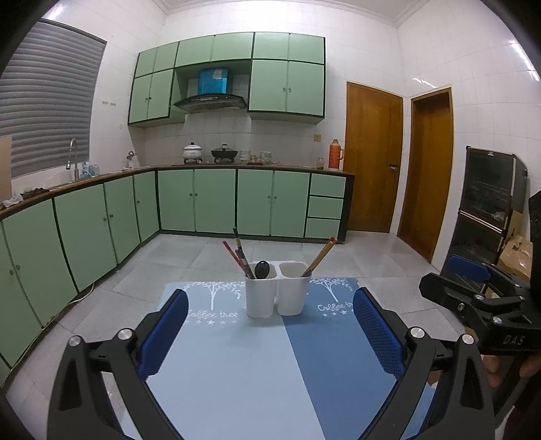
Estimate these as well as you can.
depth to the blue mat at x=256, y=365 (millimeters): 345
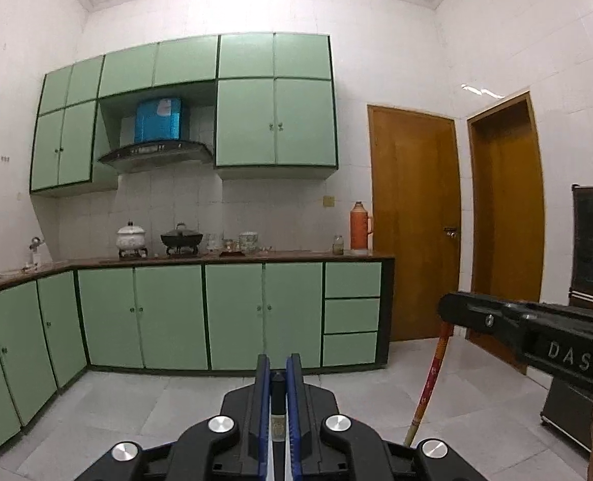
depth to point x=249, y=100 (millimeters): 1918
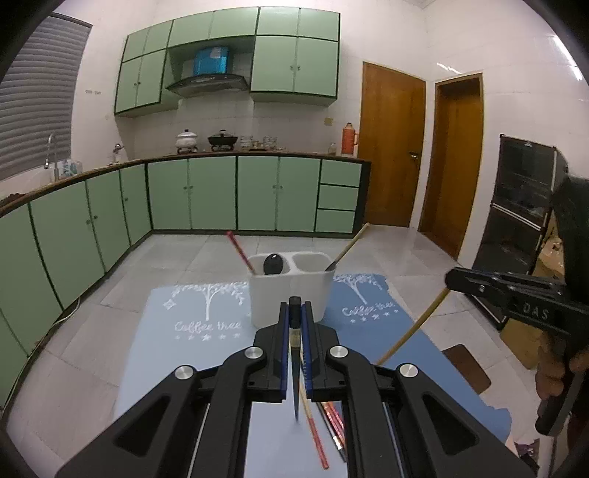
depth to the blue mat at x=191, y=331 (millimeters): 373
